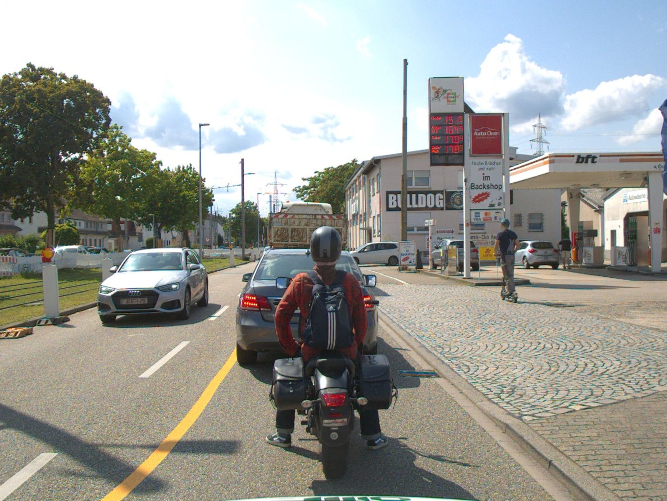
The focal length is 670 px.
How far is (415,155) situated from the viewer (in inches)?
1962

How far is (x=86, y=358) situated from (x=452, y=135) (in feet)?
62.0

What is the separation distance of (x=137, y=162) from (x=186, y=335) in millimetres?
48720

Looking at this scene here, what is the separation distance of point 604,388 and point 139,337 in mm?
7698

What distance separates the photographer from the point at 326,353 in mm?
4825

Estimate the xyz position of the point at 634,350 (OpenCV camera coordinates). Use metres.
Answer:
(4.07, 1.29, 9.18)

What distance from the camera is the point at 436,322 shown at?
13261 mm

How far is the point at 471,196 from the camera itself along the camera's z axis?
25694 mm

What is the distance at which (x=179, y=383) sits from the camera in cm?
763

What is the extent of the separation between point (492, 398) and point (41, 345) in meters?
7.59

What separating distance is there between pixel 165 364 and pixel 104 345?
2393 millimetres

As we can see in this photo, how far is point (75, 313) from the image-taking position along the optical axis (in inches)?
637

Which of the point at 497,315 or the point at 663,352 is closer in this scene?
the point at 663,352

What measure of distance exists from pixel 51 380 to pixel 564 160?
2517cm

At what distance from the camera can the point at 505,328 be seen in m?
11.9

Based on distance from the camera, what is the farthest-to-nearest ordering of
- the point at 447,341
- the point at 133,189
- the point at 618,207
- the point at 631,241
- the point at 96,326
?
the point at 133,189, the point at 618,207, the point at 631,241, the point at 96,326, the point at 447,341

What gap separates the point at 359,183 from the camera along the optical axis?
214 ft

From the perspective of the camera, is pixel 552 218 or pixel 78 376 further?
pixel 552 218

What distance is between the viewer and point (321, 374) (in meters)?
4.81

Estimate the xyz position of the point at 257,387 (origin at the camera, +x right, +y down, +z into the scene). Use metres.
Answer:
(-0.85, 1.45, 7.48)

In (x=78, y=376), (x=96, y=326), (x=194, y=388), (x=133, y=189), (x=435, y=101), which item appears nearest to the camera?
(x=194, y=388)

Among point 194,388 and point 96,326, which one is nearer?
point 194,388

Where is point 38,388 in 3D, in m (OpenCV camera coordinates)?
(-3.33, 1.48, 7.55)
